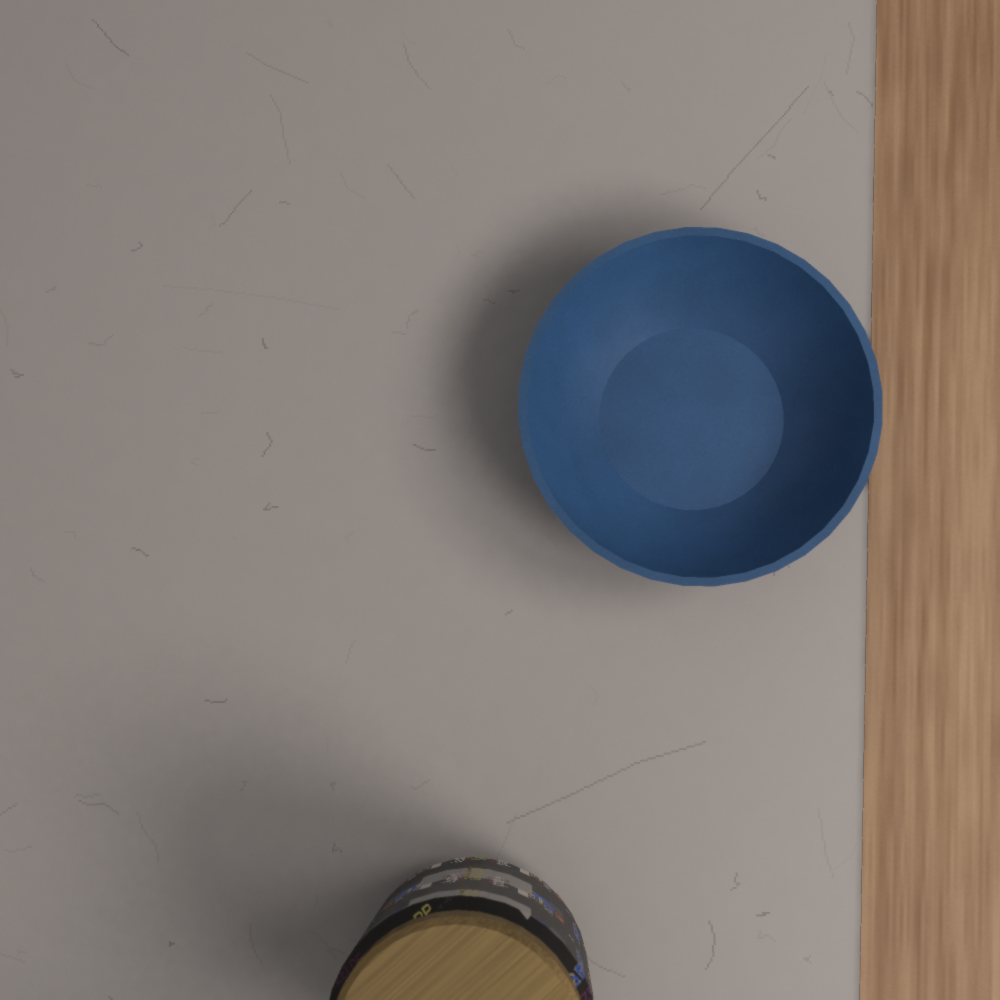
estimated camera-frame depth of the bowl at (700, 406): 56.9 cm
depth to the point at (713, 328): 57.2 cm
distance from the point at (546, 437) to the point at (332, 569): 9.2 cm
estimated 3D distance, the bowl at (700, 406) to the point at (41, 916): 29.7 cm
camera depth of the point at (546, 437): 55.0 cm
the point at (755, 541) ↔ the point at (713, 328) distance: 8.1 cm
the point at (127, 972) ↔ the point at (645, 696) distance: 20.8 cm
